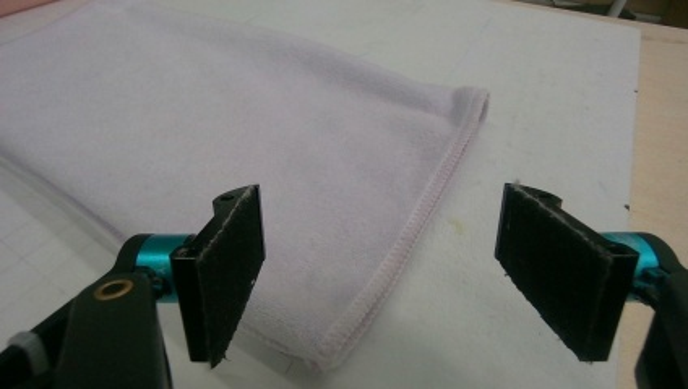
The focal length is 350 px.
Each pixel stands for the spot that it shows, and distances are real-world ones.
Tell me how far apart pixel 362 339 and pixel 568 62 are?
27.7 centimetres

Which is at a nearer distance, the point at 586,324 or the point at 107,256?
the point at 586,324

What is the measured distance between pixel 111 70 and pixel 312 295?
0.262 meters

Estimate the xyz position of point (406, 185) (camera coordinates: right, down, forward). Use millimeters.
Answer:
(34, -5, 189)

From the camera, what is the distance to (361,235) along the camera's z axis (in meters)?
0.167

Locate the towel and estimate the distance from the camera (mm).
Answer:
(203, 122), 231 mm

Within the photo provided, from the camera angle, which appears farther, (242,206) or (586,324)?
(242,206)

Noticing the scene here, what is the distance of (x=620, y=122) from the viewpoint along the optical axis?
8.90 inches

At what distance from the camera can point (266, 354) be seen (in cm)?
13.1

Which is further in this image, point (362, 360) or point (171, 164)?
point (171, 164)

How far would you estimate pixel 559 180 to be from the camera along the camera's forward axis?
19.1 centimetres

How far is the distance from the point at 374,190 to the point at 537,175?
0.092m

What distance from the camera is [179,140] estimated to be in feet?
0.715

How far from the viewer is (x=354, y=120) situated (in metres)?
0.229

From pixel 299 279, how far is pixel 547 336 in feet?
0.330

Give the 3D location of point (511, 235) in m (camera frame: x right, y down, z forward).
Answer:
(0.046, 0.011, 0.095)

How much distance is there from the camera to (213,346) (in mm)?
72

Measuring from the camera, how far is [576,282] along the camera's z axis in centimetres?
7.3
